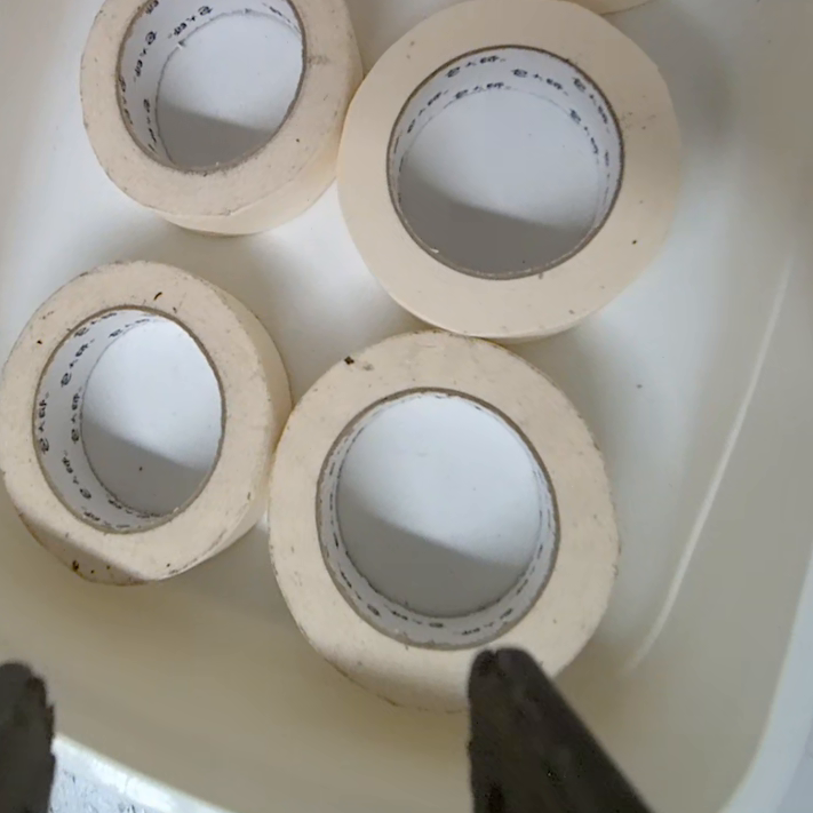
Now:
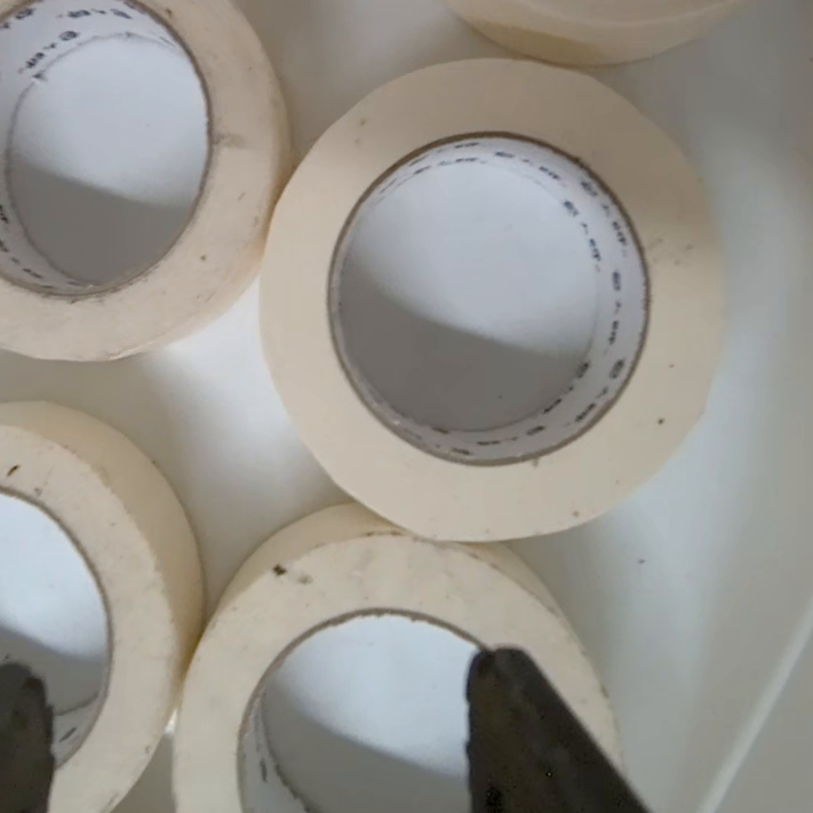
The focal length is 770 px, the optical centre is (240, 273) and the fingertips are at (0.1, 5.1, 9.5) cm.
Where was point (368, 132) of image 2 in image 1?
[416, 49]
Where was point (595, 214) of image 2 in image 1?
[586, 107]
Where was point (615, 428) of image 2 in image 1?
[600, 247]
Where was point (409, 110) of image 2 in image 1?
[446, 32]
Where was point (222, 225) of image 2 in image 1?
[311, 117]
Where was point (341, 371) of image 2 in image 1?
[395, 214]
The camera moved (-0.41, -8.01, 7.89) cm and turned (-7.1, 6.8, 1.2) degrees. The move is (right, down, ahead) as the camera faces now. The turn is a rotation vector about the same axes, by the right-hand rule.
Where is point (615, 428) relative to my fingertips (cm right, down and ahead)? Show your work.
Match in image 1: (600, 247)
Lens distortion: small
Corrected for the turn = (600, 247) rotated by (7.1, -6.8, -1.2) degrees = (496, 148)
Shift in y = 148 − 428 = -280 px
Pixels from centre = 148 − 273 = -125 px
Depth = (focal length × move down − pixels from centre × move ahead) ÷ shift = (770 × (-8.01) − (-125) × 7.89) ÷ (-280) = (-6167.7 − (-986.25)) ÷ (-280) = -5181.45 ÷ (-280) = 18.5 cm
Right of the camera ≈ 9.0 cm
Down from the camera ≈ 3.5 cm
Offset = (right, down, depth) − fingertips = (9.0, 3.5, 18.5) − (0.1, 5.1, 9.5) = (8.9, -1.6, 9.0) cm
Would the fingertips close on that exact spot? no
